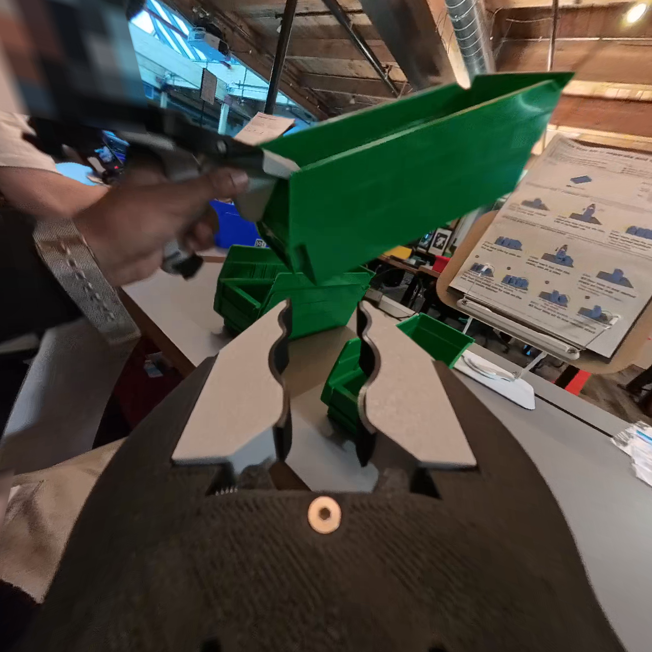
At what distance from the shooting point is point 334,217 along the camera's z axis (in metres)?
0.22

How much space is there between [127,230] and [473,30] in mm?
3694

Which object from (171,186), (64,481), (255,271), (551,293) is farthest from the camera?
(551,293)

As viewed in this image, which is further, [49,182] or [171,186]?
[49,182]

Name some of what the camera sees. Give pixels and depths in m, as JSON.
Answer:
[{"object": "clipboard stand", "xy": [564, 254], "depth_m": 0.517}]

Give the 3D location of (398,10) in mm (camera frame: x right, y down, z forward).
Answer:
(652, -2835, 2460)

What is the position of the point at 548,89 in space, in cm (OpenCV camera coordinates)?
(19.3, -20.5, 23.7)

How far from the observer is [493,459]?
63mm

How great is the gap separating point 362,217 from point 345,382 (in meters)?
0.20

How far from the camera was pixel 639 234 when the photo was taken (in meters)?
0.49

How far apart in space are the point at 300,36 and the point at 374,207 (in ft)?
22.23

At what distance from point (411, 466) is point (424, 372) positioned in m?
0.03

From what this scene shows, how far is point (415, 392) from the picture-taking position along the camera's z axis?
80 mm

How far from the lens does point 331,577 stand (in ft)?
0.14

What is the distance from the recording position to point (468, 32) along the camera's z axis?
8.011 feet

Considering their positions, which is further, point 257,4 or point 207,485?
point 257,4

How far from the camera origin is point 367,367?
0.11m

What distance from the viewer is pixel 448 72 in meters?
3.48
